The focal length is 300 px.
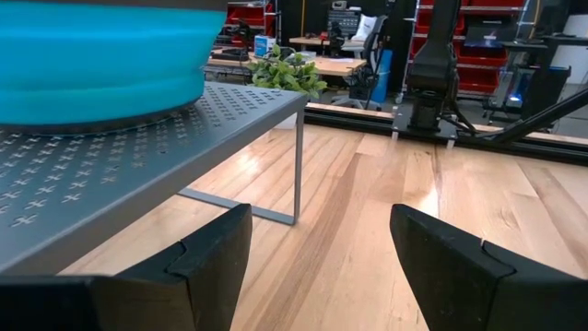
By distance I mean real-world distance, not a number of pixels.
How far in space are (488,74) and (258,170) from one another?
4142mm

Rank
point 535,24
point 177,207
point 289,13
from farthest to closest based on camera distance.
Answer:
point 289,13
point 535,24
point 177,207

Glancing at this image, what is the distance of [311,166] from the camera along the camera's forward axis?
1.624 ft

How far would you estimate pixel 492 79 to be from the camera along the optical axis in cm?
362.3

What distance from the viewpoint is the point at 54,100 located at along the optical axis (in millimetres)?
150

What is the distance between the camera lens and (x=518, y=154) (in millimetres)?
557

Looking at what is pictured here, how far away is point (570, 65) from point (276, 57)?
4.090m

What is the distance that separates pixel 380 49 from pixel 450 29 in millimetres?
3253

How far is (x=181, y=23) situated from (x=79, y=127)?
0.262ft

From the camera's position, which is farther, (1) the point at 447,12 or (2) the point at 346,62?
(2) the point at 346,62

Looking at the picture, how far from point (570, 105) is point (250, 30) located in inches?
95.88

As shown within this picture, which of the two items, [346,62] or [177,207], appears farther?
[346,62]

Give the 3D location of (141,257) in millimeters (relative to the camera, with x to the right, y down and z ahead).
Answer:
(-153, 93, 299)

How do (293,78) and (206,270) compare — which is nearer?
(206,270)

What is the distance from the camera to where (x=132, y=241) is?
0.321 metres

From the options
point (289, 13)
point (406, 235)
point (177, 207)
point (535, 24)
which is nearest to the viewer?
point (406, 235)

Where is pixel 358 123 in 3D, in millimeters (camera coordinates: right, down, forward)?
(140, -93, 654)

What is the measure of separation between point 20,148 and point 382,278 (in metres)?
0.286

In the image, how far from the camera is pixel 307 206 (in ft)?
1.279

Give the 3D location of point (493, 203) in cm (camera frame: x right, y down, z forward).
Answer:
(27.5, 5.2, 40.6)

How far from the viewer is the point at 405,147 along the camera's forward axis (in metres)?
0.576

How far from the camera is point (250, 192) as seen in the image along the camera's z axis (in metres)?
0.417

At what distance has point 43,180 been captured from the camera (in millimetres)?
127
